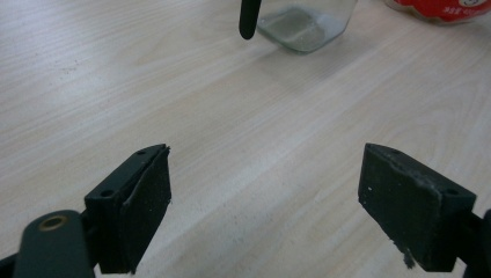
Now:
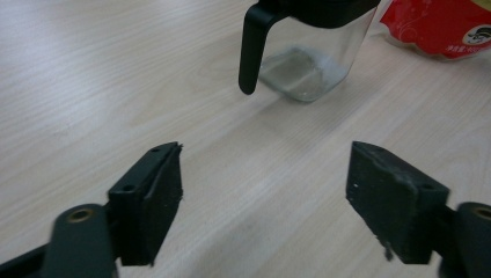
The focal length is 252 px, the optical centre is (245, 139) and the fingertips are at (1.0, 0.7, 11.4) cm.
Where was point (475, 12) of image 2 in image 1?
out of view
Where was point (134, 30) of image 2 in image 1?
out of view
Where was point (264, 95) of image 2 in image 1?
[263, 45]
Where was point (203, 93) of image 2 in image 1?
[205, 41]
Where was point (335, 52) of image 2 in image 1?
[332, 10]
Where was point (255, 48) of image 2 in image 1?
out of view
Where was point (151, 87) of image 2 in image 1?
[155, 34]
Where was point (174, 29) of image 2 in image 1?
out of view
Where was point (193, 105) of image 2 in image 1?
[196, 51]
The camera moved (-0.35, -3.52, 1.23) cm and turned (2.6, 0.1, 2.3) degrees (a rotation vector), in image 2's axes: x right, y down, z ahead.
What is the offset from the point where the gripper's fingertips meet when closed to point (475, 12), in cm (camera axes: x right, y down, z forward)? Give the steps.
Same point in image 1: out of view, so can't triangulate
Depth ≈ 20.6 cm
Right of the camera = (x - centre x) × depth / focal length = (475 - 245) × 20.6 / 252 = 18.8 cm
Down from the camera = (y - centre y) × depth / focal length = (12 - 139) × 20.6 / 252 = -10.4 cm
From the fingertips = (right, down, depth) - fingertips = (18.8, -10.4, 20.6) - (1.0, 0.7, 11.4) = (17.8, -11.1, 9.2) cm
Would the fingertips close on that exact spot? no
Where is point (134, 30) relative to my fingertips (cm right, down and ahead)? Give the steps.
Same point in image 1: out of view, so can't triangulate
Depth ≈ 26.2 cm
Right of the camera = (x - centre x) × depth / focal length = (134 - 245) × 26.2 / 252 = -11.5 cm
Down from the camera = (y - centre y) × depth / focal length = (30 - 139) × 26.2 / 252 = -11.3 cm
From the fingertips = (right, down, depth) - fingertips = (-11.5, -11.3, 26.2) - (1.0, 0.7, 11.4) = (-12.5, -12.0, 14.8) cm
Would the fingertips close on that exact spot? no
